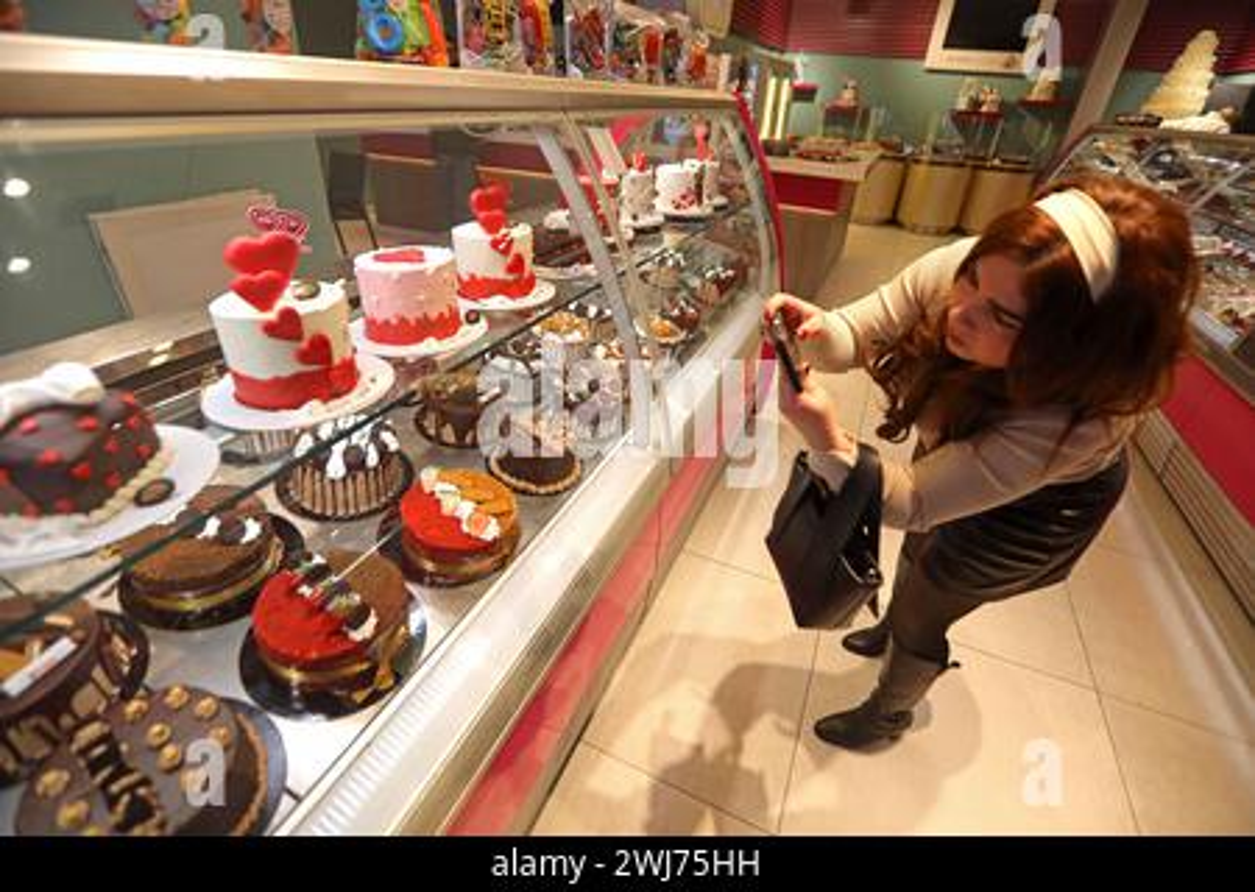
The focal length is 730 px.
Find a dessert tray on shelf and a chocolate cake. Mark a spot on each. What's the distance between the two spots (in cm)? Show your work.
Dessert tray on shelf: at (305, 413), depth ≈ 83.0 cm
Chocolate cake: at (154, 773), depth ≈ 76.0 cm
Difference in the image plane ≈ 40.0 cm
Depth difference = 83.0 − 76.0 = 7.0 cm
Total distance = √(difference in the image plane² + depth difference²) = √(40.0² + 7.0²) = 40.6 cm
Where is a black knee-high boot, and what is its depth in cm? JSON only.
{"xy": [885, 701], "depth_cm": 144.3}
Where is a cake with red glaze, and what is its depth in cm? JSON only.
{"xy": [283, 327], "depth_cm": 79.1}
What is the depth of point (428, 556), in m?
1.088
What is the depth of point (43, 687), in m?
0.747
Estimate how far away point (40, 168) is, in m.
1.567
